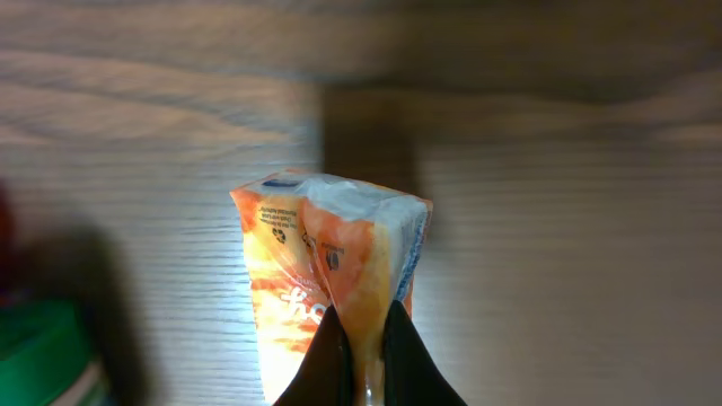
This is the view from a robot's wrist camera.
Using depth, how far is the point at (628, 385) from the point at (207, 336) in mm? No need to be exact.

194 mm

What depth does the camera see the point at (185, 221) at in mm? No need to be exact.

155 mm

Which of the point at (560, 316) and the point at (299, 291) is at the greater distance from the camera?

The point at (560, 316)

